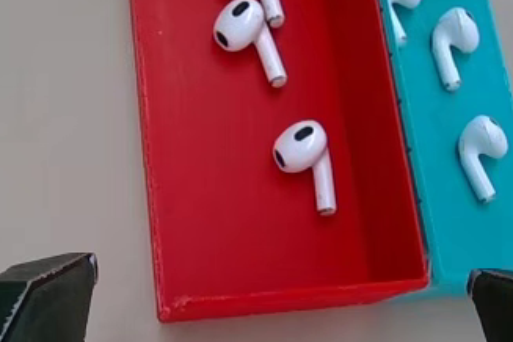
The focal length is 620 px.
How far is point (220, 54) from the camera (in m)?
0.211
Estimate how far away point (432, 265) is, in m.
0.182
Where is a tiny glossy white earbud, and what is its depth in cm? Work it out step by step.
Position in the image: (482, 137)
Opposite edges: (471, 186), (490, 118)
Size in pixels = sqrt((490 - 471)^2 + (186 - 118)^2) = 71 px
Real size ≈ 2.6 cm
Depth = focal length * real size / size in pixels = 620 * 2.6 / 71 = 22.7 cm
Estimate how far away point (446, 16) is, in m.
0.237
